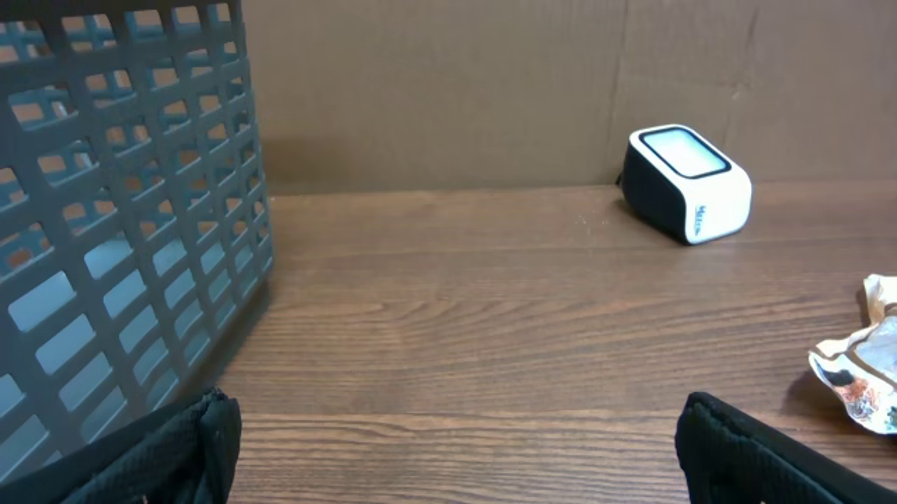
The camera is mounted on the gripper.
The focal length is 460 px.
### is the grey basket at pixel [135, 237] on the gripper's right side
no

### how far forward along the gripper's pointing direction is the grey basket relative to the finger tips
0.137 metres

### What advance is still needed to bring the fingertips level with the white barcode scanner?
0.365 metres

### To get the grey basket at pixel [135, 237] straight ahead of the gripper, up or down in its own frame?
down

